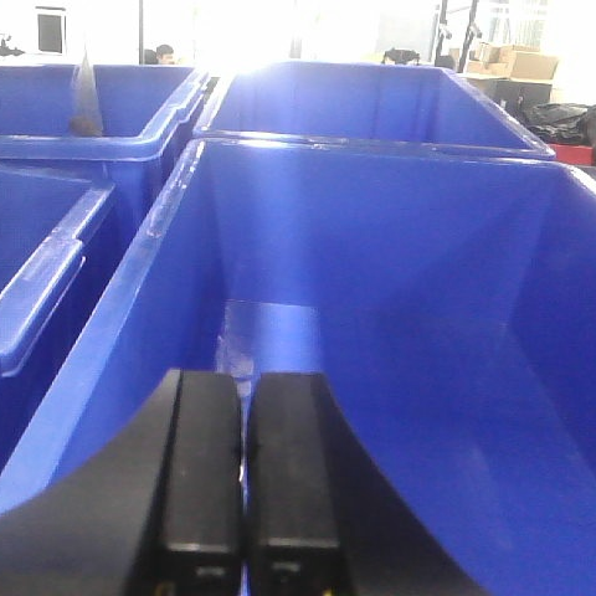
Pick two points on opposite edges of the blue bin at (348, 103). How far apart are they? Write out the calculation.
True span ≈ 34.3 cm
Edge pixels: (211, 95), (506, 114)
Span in the image = √((506 − 211)² + (114 − 95)²) = 296 px
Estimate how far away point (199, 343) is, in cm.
55.7
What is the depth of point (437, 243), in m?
0.593
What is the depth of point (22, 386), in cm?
30.6
